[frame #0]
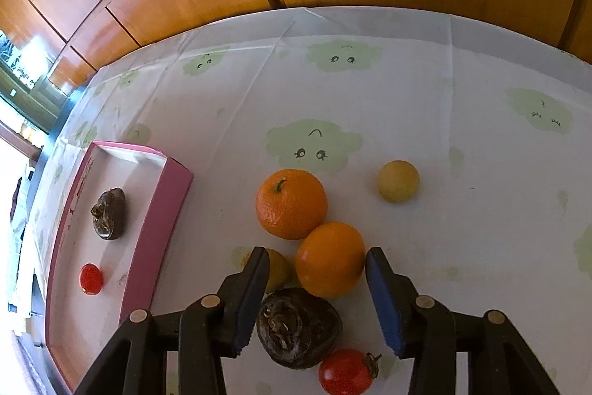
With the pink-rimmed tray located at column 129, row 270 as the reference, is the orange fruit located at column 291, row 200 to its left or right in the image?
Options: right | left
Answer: right
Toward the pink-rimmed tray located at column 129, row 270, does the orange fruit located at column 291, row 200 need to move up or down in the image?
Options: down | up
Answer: down
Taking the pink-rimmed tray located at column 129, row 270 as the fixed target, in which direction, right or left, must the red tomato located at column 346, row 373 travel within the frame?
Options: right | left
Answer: left
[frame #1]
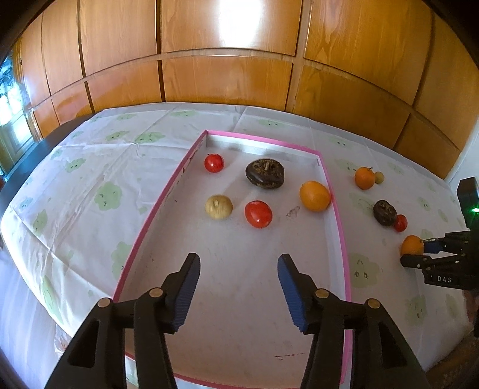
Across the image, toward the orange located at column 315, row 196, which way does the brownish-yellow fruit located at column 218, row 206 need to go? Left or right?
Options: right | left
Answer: right
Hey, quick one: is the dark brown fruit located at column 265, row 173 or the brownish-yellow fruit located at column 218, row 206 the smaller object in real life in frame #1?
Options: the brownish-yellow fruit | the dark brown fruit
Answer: the brownish-yellow fruit
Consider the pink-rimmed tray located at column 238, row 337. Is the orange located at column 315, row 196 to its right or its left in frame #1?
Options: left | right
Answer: right
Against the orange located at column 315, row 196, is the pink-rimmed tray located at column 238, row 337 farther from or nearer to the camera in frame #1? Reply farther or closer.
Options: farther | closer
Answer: closer
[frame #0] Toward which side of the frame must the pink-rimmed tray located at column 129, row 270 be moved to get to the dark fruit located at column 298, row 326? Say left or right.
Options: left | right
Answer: right
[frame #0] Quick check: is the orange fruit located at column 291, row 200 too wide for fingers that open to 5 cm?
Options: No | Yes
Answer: No
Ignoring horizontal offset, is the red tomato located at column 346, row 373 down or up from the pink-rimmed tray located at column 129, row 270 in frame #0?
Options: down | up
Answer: down
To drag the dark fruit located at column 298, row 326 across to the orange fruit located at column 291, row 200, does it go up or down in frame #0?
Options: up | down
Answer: up
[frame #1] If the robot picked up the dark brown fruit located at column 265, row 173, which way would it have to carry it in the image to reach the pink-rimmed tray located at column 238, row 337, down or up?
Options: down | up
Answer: down
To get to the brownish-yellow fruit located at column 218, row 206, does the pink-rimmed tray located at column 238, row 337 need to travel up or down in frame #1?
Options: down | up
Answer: up
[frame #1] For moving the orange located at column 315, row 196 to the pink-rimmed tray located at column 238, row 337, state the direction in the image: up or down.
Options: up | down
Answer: down
